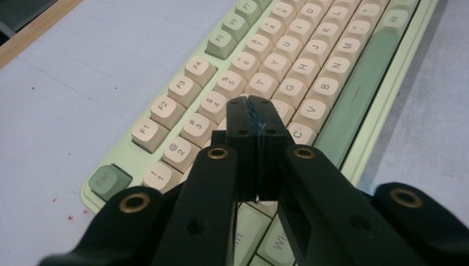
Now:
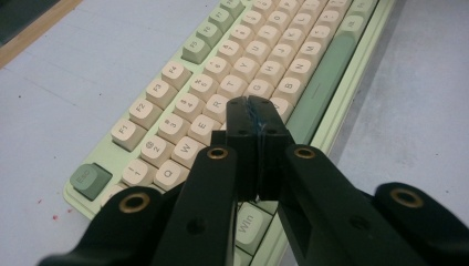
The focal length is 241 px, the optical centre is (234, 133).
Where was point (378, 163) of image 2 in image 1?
[422, 175]
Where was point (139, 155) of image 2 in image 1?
[162, 158]
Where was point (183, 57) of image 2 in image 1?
[206, 51]
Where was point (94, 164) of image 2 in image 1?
[113, 165]
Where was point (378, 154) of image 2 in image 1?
[422, 165]
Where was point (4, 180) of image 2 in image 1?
[19, 175]
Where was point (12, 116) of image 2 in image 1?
[26, 109]
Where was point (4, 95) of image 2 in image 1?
[18, 86]
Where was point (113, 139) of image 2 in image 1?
[133, 138]
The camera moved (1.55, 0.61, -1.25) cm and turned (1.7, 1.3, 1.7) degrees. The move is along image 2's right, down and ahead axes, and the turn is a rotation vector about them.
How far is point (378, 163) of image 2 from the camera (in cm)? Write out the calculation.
Same point in image 1: (422, 175)
Lens distortion: small
Without the rotation = (422, 175) rotated by (-1.7, -1.3, -1.7) degrees = (416, 176)
Parallax in x = 416 - 378 = 38 px
Pixels from centre = 416 - 234 = 182 px
Depth = (focal length × move right - pixels from centre × move ahead) / parallax = (241 × 1.55 - 182 × (-1.25)) / 38 = (373.55 - (-227.5)) / 38 = 601.05 / 38 = 15.8 cm
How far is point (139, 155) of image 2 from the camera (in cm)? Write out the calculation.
Same point in image 1: (162, 158)
Lens distortion: small
Without the rotation = (162, 158) rotated by (-1.7, -1.3, -1.7) degrees = (157, 168)
Parallax in x = 157 - 139 = 18 px
Pixels from centre = 157 - 234 = -77 px
Depth = (focal length × move right - pixels from centre × move ahead) / parallax = (241 × 1.55 - (-77) × (-1.25)) / 18 = (373.55 - 96.25) / 18 = 277.3 / 18 = 15.4 cm
